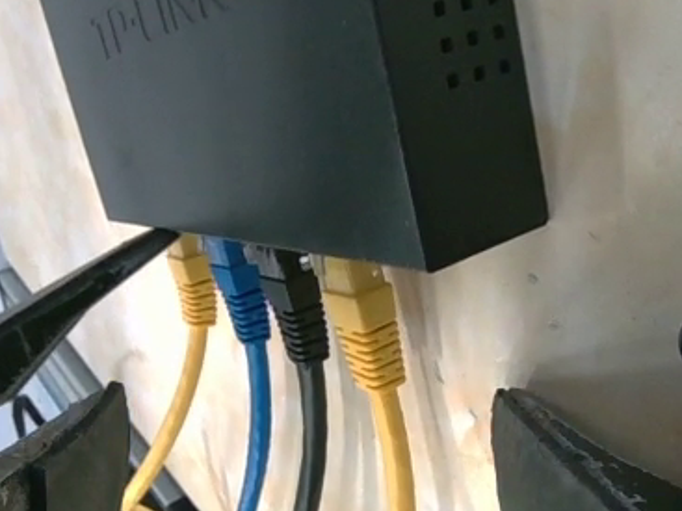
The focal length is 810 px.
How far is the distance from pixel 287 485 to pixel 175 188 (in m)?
0.122

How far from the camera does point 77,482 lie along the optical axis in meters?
0.113

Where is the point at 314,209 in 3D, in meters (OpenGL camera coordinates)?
(-0.004, 0.008, -0.136)

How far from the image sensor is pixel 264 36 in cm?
13.2

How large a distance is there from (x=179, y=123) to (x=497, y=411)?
0.089 metres

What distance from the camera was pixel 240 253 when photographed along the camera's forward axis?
0.204 metres

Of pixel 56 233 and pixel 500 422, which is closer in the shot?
pixel 500 422

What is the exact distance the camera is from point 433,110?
112 mm

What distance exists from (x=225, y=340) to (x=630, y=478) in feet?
0.618

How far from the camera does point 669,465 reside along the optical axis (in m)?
0.122

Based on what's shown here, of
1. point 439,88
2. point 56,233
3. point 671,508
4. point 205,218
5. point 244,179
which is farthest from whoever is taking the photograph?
point 56,233

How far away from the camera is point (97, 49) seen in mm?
202

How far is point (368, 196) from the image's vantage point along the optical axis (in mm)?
121

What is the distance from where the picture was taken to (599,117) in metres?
0.114

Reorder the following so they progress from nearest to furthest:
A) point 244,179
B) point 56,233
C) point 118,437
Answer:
point 118,437
point 244,179
point 56,233

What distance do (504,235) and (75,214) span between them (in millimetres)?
314

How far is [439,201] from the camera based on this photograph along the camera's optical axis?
0.115 meters

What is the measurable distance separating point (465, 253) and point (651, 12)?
0.040m

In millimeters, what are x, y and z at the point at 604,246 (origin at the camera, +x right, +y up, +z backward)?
(39, 1, -120)

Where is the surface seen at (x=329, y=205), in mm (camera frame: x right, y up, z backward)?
(-2, 8, -132)

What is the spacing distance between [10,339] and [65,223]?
0.244m

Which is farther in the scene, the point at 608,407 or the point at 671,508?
the point at 608,407

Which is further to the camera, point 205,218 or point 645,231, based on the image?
point 205,218
